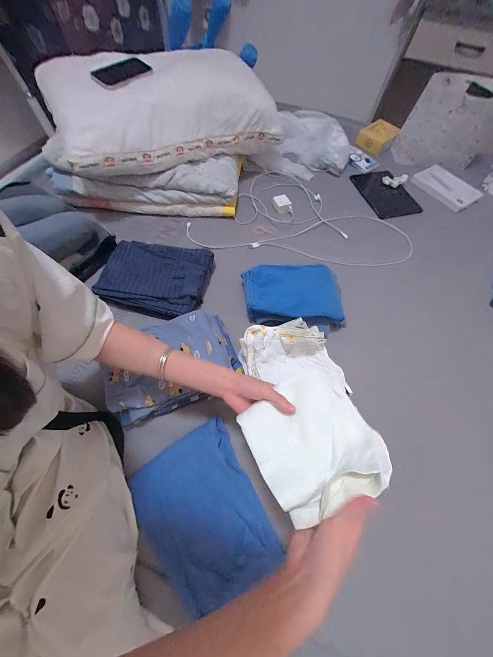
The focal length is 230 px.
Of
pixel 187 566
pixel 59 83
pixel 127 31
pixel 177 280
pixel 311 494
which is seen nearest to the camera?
pixel 311 494

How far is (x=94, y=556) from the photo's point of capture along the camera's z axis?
0.344 metres

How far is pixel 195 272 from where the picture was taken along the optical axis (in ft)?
2.016

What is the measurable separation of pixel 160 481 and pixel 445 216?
46.89 inches

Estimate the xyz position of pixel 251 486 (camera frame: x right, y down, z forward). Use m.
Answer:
(0.009, 0.302, 0.444)

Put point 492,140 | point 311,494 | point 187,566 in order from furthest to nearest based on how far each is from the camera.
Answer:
point 492,140, point 187,566, point 311,494

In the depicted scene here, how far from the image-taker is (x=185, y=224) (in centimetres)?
77.3

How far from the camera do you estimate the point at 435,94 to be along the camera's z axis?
834 millimetres

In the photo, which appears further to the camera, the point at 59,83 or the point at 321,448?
the point at 59,83

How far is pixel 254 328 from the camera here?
51.3 cm

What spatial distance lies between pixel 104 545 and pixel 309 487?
33.4cm

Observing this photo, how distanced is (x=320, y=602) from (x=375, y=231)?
0.910m

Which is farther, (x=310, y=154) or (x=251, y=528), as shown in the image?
(x=310, y=154)

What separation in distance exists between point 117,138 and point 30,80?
1.162 metres

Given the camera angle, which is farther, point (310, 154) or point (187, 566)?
point (310, 154)

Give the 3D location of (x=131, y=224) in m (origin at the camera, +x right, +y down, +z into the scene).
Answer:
(-0.374, -0.339, 0.756)

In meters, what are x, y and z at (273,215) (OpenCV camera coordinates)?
(0.095, -0.396, 0.815)

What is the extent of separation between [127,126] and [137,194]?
0.185m

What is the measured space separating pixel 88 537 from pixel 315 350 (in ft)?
1.648

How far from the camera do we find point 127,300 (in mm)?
579

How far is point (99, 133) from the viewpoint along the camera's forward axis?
27.47 inches

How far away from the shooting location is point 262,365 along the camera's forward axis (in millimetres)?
494

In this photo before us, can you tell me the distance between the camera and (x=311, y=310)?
0.563 m
